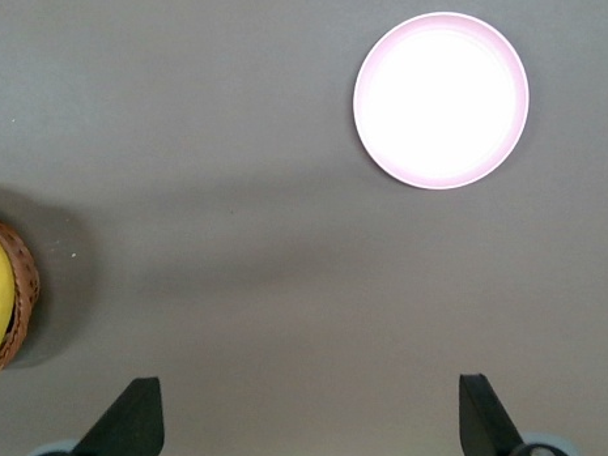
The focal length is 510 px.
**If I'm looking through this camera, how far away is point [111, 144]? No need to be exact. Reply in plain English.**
Estimated at 63cm.

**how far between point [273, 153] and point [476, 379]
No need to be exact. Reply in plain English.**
I get 50cm.

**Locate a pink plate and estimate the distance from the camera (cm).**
[441, 101], 57cm

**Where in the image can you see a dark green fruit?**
I don't see the dark green fruit anywhere in the frame.

